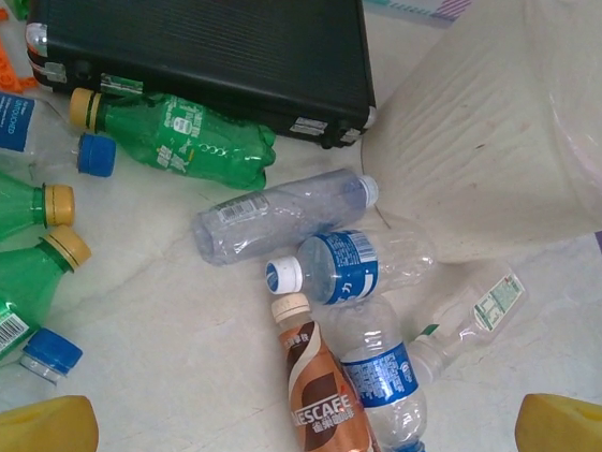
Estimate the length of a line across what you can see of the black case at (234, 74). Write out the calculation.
Physical size ≈ 29.6 cm
Edge pixels: (34, 74), (370, 74)
Size in pixels = 370 - 34 = 336 px
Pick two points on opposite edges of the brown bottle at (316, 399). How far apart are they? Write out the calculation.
Physical size ≈ 5.2 cm
Edge pixels: (290, 410), (351, 385)
Size in pixels = √((351 - 290)² + (410 - 385)²) = 66 px
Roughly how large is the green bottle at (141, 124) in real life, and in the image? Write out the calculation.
Physical size ≈ 15.8 cm
Edge pixels: (71, 103), (270, 164)
Size in pixels = √((270 - 71)² + (164 - 103)²) = 208 px
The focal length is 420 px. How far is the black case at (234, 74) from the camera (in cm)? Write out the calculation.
Depth = focal length × physical size / size in pixels = 420 × 29.6 / 336 = 37.0 cm
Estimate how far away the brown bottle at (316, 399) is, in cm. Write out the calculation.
Depth = focal length × physical size / size in pixels = 420 × 5.2 / 66 = 33.1 cm
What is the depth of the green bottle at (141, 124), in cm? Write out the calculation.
Depth = focal length × physical size / size in pixels = 420 × 15.8 / 208 = 31.9 cm
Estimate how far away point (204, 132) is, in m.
0.334
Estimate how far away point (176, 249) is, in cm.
35.8
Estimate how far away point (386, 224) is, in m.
0.466
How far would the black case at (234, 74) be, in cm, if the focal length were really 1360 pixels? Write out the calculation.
Depth = focal length × physical size / size in pixels = 1360 × 29.6 / 336 = 119.8 cm
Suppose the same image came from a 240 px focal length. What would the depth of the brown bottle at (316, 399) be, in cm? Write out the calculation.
Depth = focal length × physical size / size in pixels = 240 × 5.2 / 66 = 18.9 cm
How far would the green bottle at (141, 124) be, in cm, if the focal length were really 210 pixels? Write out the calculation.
Depth = focal length × physical size / size in pixels = 210 × 15.8 / 208 = 16.0 cm
